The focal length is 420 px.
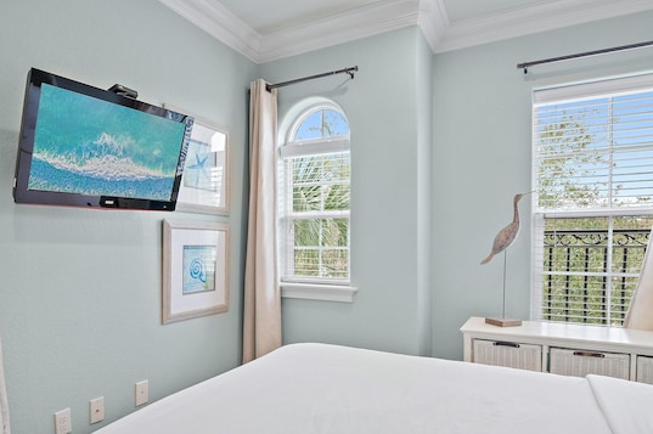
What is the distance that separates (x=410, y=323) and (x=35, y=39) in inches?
99.0

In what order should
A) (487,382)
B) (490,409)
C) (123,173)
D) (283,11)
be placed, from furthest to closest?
1. (283,11)
2. (123,173)
3. (487,382)
4. (490,409)

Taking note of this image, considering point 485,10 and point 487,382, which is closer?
point 487,382

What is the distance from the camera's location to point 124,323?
218cm

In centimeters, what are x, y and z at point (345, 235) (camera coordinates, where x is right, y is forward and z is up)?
(14, 312, -14)

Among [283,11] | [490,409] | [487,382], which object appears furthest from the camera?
[283,11]

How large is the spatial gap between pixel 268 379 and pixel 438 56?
2614mm

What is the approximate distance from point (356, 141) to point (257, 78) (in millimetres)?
1019

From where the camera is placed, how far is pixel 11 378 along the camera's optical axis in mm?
1683

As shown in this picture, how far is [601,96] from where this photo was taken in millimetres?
2734

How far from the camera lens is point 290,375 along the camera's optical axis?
1.65 metres

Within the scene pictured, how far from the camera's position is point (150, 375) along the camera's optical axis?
7.62 ft

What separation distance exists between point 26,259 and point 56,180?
369mm

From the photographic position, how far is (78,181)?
1845 millimetres

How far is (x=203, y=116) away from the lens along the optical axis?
9.00ft

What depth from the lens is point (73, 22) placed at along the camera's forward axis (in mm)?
1969

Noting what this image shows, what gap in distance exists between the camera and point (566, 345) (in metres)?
2.28

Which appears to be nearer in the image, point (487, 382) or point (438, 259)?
point (487, 382)

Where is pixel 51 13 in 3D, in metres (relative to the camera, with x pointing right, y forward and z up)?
(-1.25, 1.88, 0.92)

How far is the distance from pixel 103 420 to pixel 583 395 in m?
2.16

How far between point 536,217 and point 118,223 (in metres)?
2.60

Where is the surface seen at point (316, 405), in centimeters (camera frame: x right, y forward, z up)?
(-3, 135, -62)

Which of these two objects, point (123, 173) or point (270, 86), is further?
point (270, 86)
